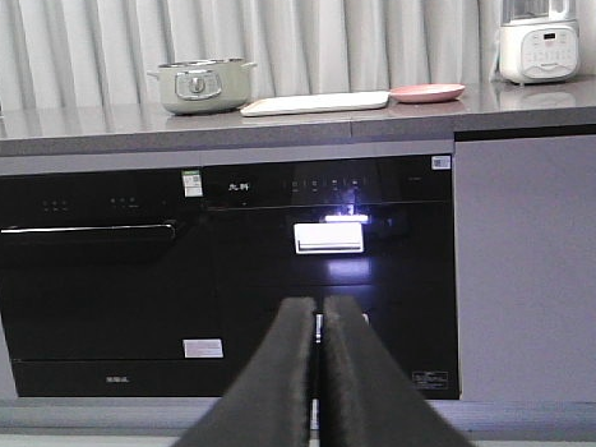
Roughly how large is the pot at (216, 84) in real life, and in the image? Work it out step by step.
Physical size ~ 24.2 cm
Endpoints: (160, 89), (249, 82)
Size in the image = sqrt((249 - 160)**2 + (89 - 82)**2) = 89 px
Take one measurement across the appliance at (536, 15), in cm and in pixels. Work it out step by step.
Physical size ~ 20.8 cm
Endpoints: (503, 15), (574, 15)
Size in the image = 574 - 503 = 71 px
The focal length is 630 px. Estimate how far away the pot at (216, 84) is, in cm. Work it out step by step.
Distance from the camera = focal length * physical size / size in the image = 630 * 24.2 / 89 = 171.3 cm
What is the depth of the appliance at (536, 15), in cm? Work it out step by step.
Distance from the camera = focal length * physical size / size in the image = 630 * 20.8 / 71 = 184.6 cm
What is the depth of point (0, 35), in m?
2.172
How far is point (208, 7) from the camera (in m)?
2.040
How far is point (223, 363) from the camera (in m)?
1.653
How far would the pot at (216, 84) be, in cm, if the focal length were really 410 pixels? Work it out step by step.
Distance from the camera = focal length * physical size / size in the image = 410 * 24.2 / 89 = 111.5 cm
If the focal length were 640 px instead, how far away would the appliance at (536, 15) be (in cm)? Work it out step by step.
Distance from the camera = focal length * physical size / size in the image = 640 * 20.8 / 71 = 187.5 cm
